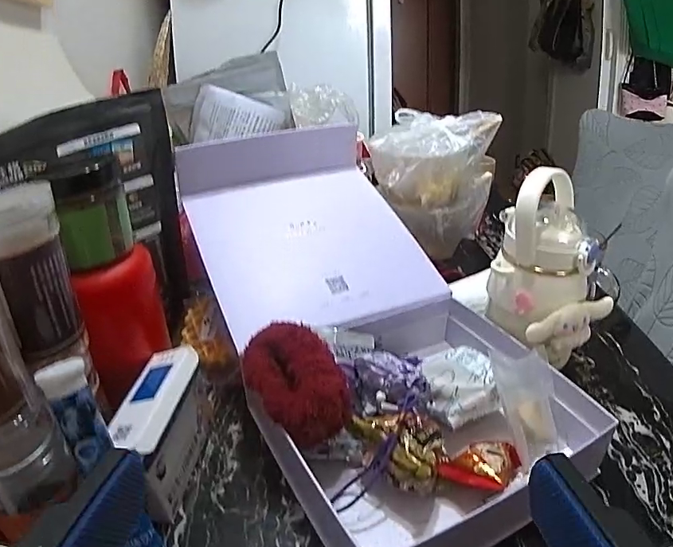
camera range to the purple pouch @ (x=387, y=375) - 14 in
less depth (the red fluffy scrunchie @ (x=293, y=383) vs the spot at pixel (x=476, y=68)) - The red fluffy scrunchie @ (x=293, y=383)
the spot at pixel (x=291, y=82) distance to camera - 42 in
